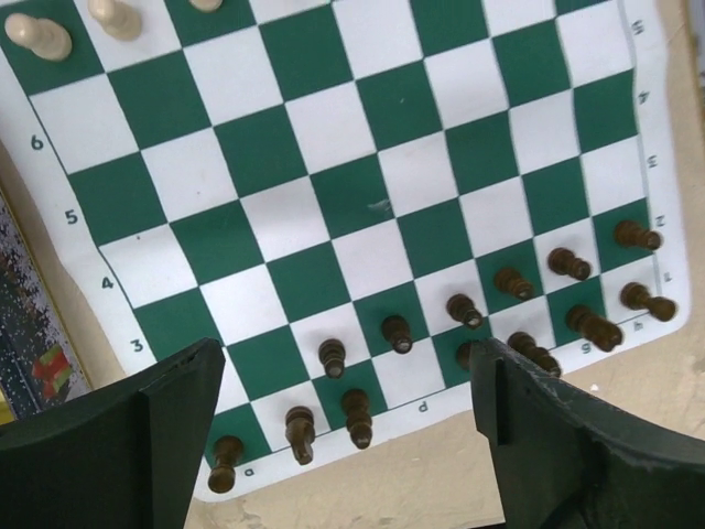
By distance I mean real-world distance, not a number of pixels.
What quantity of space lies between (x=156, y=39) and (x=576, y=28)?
211 mm

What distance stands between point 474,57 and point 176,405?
0.710ft

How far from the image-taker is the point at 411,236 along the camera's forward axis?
0.261 meters

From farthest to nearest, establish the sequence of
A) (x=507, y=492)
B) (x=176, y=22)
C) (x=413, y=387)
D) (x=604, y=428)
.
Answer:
(x=413, y=387), (x=176, y=22), (x=507, y=492), (x=604, y=428)

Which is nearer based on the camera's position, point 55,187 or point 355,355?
point 55,187

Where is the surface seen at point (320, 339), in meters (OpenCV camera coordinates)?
(-0.018, 0.043, 0.271)

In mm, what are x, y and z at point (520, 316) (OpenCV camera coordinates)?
(102, 32, 281)

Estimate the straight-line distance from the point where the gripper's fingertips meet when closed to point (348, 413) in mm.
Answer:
129

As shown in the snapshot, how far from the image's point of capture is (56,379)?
234 millimetres

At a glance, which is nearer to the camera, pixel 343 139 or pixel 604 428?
pixel 604 428

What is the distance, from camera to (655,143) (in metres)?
0.264

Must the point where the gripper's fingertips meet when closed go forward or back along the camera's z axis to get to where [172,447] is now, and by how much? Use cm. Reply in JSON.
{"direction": "back", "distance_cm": 3.7}

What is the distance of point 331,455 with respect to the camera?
0.953ft

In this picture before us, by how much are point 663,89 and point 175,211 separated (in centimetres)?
27.4

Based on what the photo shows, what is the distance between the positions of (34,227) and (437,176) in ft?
0.672

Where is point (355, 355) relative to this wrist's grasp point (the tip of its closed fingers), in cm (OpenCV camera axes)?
(0.2, 2.6, 12.7)

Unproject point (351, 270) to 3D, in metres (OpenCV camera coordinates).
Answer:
(0.000, 0.003, 0.262)

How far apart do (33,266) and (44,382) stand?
0.189 feet

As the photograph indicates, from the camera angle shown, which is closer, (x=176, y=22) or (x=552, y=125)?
(x=176, y=22)

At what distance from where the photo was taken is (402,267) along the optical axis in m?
0.265

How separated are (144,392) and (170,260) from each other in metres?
0.164

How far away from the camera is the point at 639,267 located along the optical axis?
282 mm

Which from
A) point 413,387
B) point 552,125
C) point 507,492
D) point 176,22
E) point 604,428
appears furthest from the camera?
point 413,387

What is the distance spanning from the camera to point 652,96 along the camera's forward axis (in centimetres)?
25.6

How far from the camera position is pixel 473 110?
0.813 ft

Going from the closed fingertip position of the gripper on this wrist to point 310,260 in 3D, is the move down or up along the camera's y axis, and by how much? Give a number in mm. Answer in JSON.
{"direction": "up", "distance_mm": 28}

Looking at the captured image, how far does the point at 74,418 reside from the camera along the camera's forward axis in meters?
0.083
